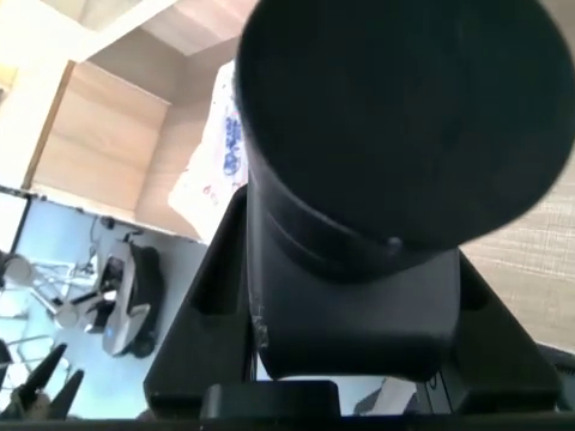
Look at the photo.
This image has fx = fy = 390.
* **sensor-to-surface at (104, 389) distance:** 8 ft.
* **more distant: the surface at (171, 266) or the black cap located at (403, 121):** The surface at (171, 266).
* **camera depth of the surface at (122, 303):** 7 ft.
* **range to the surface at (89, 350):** 9 ft.
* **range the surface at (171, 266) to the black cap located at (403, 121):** 8 ft.
